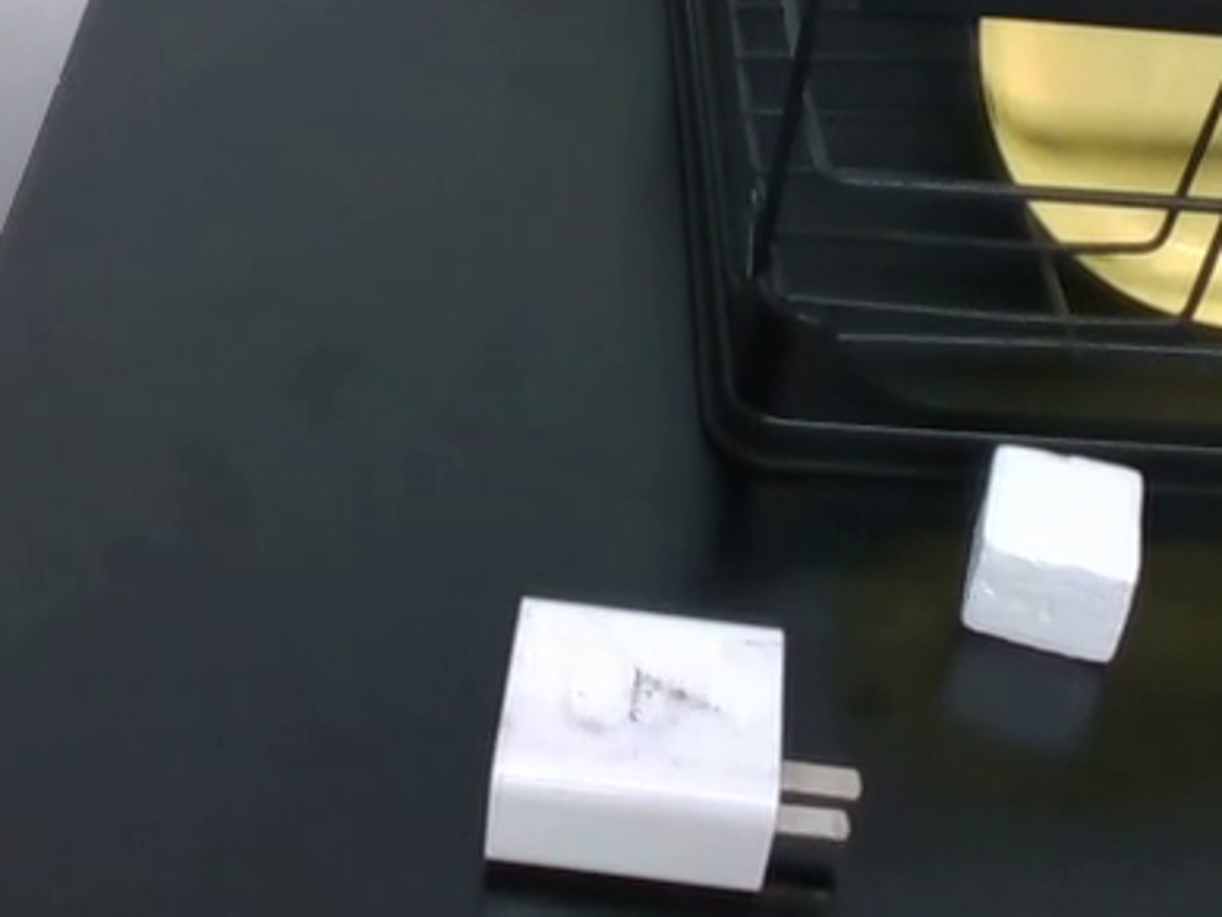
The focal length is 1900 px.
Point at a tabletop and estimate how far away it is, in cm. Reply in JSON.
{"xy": [300, 404], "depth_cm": 46.4}
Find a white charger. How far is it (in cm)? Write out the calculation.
Position in the image: (647, 742)
Edges: (500, 727), (854, 772)
Span in the image = √((854 − 500)² + (772 − 727)²) = 357 px
Real span ≈ 7.2 cm
Depth = focal length × real span ÷ span in the image = 1900 × 7.2 ÷ 357 = 38.3 cm
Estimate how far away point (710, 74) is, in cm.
56.8
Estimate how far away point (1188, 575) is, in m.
0.454
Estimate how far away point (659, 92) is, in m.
0.599
